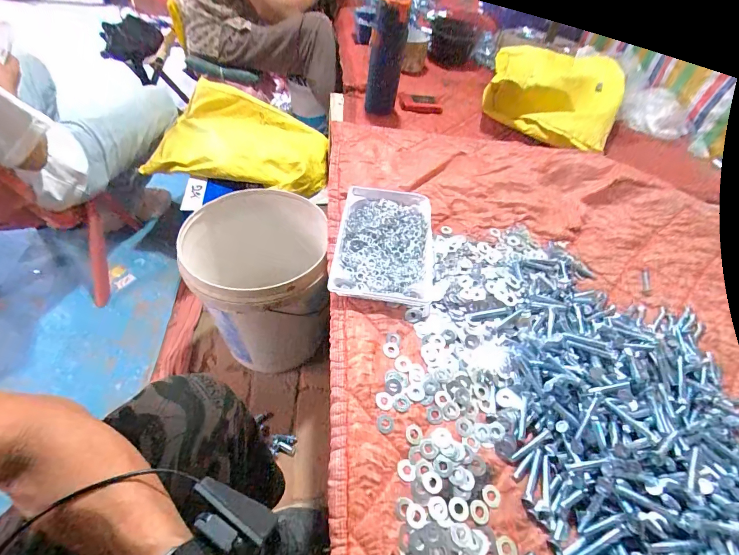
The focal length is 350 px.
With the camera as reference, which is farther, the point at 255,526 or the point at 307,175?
the point at 307,175

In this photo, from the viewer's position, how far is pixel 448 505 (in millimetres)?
373

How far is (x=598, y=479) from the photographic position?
365 millimetres

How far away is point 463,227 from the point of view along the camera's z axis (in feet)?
2.10

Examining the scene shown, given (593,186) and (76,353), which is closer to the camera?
(593,186)

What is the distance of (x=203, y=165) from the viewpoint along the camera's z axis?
919mm

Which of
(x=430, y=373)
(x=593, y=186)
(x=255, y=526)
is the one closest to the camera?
(x=255, y=526)

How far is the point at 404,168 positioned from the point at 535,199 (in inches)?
10.43

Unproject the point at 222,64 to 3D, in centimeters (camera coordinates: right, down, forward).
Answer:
(-43.2, -62.4, 103.6)

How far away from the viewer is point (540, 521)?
37.1 cm

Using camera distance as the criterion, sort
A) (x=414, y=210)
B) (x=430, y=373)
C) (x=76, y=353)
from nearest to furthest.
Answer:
1. (x=430, y=373)
2. (x=414, y=210)
3. (x=76, y=353)

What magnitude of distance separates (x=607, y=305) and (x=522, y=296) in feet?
0.47

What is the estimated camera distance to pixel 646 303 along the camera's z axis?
0.56 m

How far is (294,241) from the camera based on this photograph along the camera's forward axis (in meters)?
1.01

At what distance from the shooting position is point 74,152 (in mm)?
755

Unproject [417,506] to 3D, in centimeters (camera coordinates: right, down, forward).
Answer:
(5.1, 24.1, 37.2)

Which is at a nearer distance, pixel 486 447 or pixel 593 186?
pixel 486 447

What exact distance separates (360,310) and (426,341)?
10.3 cm

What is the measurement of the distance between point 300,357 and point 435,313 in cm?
45.4

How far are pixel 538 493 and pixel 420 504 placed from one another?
0.13 m

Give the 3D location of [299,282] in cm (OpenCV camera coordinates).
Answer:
(-13.0, 1.0, 65.6)

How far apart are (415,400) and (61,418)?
0.35m

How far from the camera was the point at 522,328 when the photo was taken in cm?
49.6
